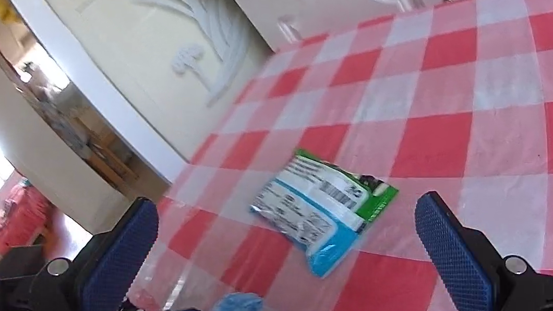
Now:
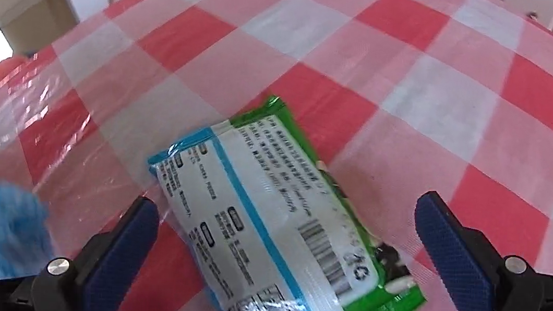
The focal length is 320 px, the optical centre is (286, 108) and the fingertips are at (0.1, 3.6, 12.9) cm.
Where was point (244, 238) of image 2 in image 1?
[296, 203]
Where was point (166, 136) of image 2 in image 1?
[254, 195]
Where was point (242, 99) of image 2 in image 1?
[284, 160]
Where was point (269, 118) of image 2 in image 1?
[297, 158]
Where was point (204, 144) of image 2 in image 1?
[270, 183]
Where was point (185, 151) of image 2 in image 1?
[263, 191]
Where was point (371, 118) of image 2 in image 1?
[348, 130]
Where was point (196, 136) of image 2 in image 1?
[266, 184]
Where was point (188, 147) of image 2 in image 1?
[264, 189]
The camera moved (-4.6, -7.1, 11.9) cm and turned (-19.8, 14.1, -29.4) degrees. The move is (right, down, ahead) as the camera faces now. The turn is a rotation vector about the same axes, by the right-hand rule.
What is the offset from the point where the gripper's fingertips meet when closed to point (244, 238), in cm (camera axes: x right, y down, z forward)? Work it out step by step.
In image 1: (296, 203)
Lens distortion: small
With the camera's turn undone = (296, 203) rotated by (19.8, -14.1, 29.4) degrees = (200, 68)
Disparity in y = 68 − 238 = -170 px
Pixels from centre = 68 − 108 = -40 px
Depth = (focal length × move down − pixels from centre × move ahead) / disparity = (320 × (-7.1) − (-40) × 11.9) / (-170) = (-2272 − (-476)) / (-170) = -1796 / (-170) = 10.6 cm
Right of the camera ≈ -1.4 cm
Down from the camera ≈ 4.6 cm
From the fingertips = (right, down, depth) − fingertips = (-1.4, 4.6, 10.6) − (0.1, 3.6, 12.9) = (-1.5, 1.0, -2.3) cm
Would the fingertips close on that exact spot? maybe
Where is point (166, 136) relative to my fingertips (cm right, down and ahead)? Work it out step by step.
In image 1: (254, 195)
Lens distortion: small
With the camera's turn undone = (254, 195) rotated by (19.8, -14.1, 29.4) degrees = (162, 40)
Disparity in y = 40 − 136 = -96 px
Pixels from centre = 40 − 108 = -68 px
Depth = (focal length × move down − pixels from centre × move ahead) / disparity = (320 × (-7.1) − (-68) × 11.9) / (-96) = (-2272 − (-809.2)) / (-96) = -1462.8 / (-96) = 15.2 cm
Right of the camera ≈ -6.0 cm
Down from the camera ≈ 1.4 cm
From the fingertips = (right, down, depth) − fingertips = (-6.0, 1.4, 15.2) − (0.1, 3.6, 12.9) = (-6.1, -2.2, 2.3) cm
Would the fingertips close on that exact spot? no
